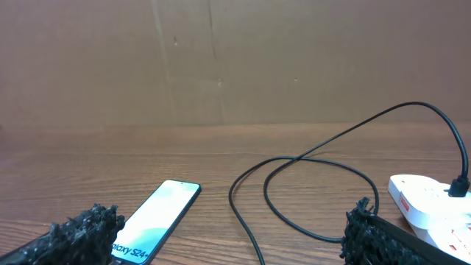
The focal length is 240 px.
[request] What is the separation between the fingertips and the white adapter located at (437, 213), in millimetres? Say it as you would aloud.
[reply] Two hundred seventy-eight millimetres
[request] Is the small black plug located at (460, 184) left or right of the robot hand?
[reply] Right
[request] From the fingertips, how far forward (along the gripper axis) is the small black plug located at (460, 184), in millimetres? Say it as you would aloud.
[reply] One hundred thirty-nine millimetres
